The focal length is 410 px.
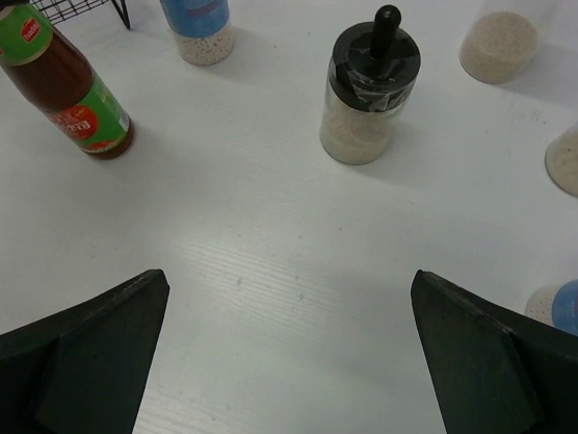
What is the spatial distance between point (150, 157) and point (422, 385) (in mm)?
303

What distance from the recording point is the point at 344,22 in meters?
0.426

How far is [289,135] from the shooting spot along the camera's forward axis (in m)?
0.384

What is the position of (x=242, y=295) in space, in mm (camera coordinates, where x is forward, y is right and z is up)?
(336, -38, -64)

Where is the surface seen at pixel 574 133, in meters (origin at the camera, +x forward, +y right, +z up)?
(0.340, 0.238, 0.069)

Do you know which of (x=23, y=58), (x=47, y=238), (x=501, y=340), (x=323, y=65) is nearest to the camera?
(x=501, y=340)

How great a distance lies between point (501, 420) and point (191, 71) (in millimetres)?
399

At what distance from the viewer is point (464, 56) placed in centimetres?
40.2

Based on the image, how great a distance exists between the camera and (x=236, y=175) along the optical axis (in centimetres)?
37.1

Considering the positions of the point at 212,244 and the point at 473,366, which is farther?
the point at 212,244

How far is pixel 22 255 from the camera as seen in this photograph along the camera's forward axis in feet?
1.140

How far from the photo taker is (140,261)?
34.6cm

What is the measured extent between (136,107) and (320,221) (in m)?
0.209

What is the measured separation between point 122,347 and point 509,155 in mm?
376

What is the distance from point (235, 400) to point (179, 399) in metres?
0.043

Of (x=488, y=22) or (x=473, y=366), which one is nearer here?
(x=473, y=366)

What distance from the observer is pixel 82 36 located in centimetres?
42.3

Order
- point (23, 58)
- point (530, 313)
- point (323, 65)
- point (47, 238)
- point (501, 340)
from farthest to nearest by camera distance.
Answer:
point (323, 65) > point (47, 238) > point (530, 313) > point (23, 58) > point (501, 340)

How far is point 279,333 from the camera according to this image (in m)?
0.326

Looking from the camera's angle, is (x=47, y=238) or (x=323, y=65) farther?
(x=323, y=65)

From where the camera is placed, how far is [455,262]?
13.56 inches

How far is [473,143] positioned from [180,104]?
28.0cm

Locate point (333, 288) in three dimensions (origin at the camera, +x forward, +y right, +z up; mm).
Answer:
(338, 36, -59)
